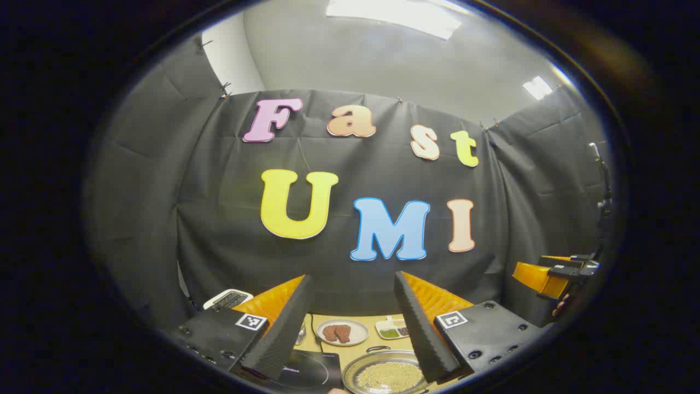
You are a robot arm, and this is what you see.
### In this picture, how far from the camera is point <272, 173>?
778mm

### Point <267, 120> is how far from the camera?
866mm

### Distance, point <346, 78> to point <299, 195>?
2093mm

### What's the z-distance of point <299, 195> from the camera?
778mm

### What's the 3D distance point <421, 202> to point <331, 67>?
2293mm

